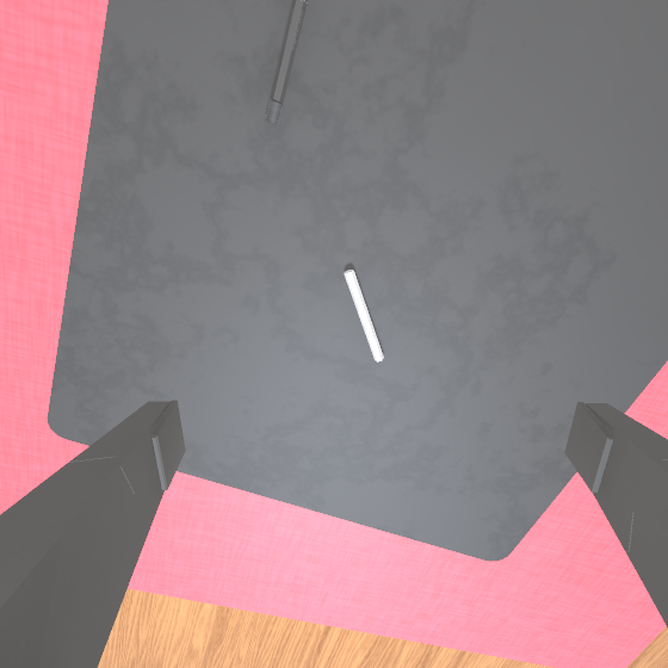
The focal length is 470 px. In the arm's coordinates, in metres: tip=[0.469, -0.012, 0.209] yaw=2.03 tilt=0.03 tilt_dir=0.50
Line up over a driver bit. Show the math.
Driver bit: at (364, 315)
Where the gripper would land: (352, 230)
Gap right in the picture ~ 0.009 m
Gap up in the picture ~ -0.058 m
Picture right, in the arm's axes = (cos(yaw), sin(yaw)) = (cos(2.03), sin(2.03)) = (-0.443, 0.896)
Picture up, in the arm's axes = (-sin(yaw), cos(yaw)) = (-0.896, -0.443)
Move = gap right * picture right + gap up * picture up = 0.009 * (-0.443, 0.896) + (-0.058) * (-0.896, -0.443) = (0.048, 0.034) m
Goal = tip + move = (0.469, -0.012) + (0.048, 0.034) = (0.517, 0.022) m
Length of the move = sqrt(0.048**2 + 0.034**2) = 0.059 m
Lined up to begin with (within 0.02 m)? 0.059 >= 0.02, so no
